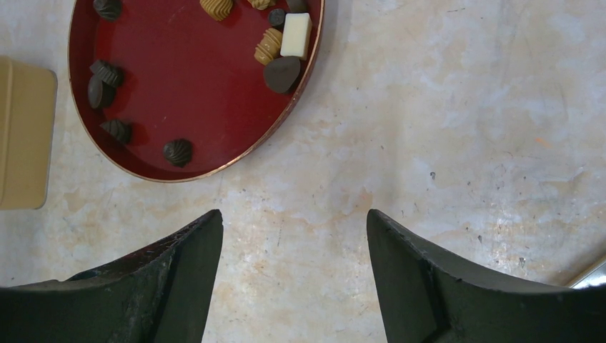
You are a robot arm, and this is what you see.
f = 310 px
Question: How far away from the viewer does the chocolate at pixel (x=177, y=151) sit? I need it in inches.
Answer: 11.9 inches or so.

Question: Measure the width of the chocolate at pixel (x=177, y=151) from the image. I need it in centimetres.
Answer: About 2.8 centimetres across.

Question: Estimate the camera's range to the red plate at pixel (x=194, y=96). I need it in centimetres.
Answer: Looks like 31.4 centimetres.

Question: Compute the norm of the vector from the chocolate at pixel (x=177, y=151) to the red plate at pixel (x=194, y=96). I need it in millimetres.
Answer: Somewhere around 60 millimetres.

